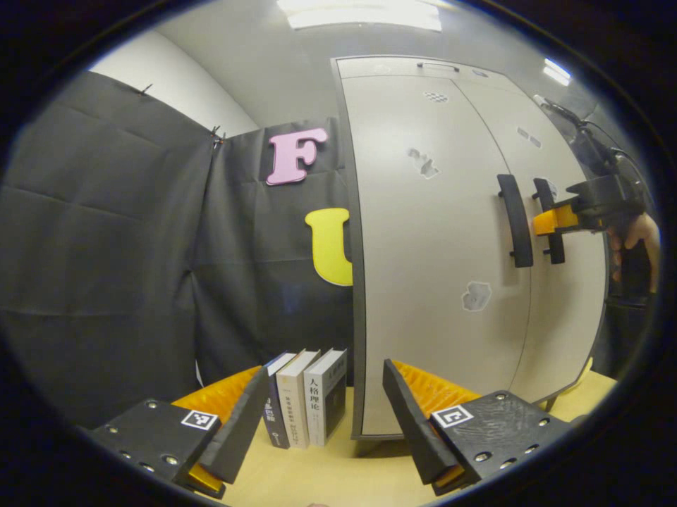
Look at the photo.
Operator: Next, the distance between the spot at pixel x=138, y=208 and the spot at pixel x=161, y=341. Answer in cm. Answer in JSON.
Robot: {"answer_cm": 60.1}
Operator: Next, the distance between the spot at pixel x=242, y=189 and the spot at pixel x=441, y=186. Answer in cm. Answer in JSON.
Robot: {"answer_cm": 90.0}
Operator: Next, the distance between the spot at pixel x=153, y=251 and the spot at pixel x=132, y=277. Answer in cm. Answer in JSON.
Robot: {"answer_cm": 15.7}
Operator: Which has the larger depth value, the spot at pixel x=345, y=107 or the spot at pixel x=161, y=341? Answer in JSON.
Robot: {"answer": "spot at pixel x=161, y=341"}
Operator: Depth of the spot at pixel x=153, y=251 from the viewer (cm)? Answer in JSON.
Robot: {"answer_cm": 66.4}
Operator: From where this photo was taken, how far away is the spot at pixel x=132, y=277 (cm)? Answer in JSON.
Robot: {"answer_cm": 55.6}
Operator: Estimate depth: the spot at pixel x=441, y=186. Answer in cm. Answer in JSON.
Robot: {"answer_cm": 29.7}
